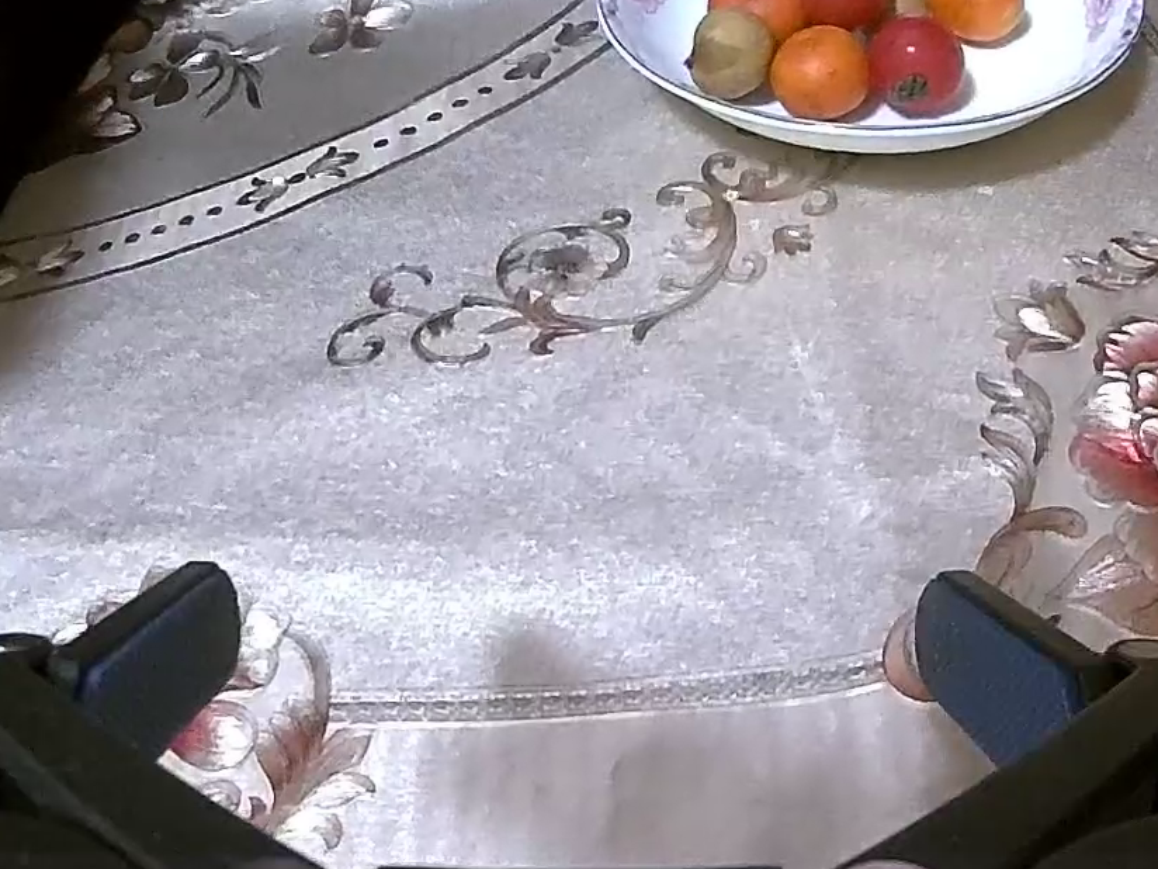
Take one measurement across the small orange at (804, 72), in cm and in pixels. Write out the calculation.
Actual size ≈ 2.9 cm
Opposite edges: (770, 72), (867, 72)
Apparent size = 867 - 770 = 97 px
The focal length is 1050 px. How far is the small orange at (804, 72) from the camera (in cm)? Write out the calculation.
Depth = focal length * actual size / apparent size = 1050 * 2.9 / 97 = 31.4 cm
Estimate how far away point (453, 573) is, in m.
0.234
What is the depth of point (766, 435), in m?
0.247
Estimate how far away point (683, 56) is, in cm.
33.4
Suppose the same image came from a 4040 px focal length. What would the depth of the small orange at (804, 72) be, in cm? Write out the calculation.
Depth = focal length * actual size / apparent size = 4040 * 2.9 / 97 = 120.8 cm
